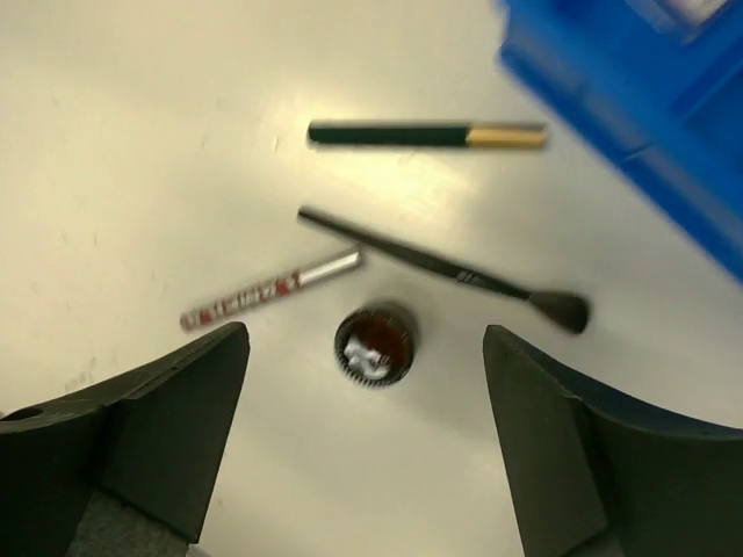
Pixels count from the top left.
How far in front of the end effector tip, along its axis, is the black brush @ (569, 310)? 60 mm
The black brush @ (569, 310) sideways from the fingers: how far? 105 mm right
